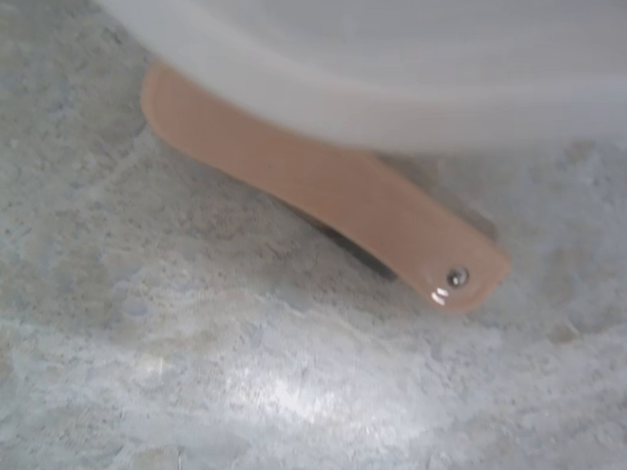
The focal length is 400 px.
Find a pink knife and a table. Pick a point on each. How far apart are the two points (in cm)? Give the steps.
Pink knife: pixel (321, 181), depth: about 9.7 cm
Table: pixel (288, 385), depth: about 12.3 cm
Difference across the image: about 5.4 cm
Depth difference = 12.3 - 9.7 = 2.6 cm
Total distance = sqrt(difference across the image^2 + depth difference^2) = sqrt(5.4^2 + 2.6^2) = 6.0 cm
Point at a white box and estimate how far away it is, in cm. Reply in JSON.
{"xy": [476, 14], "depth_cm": 9.4}
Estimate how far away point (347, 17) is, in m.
0.094
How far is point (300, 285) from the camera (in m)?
0.113
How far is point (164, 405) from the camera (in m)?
0.125
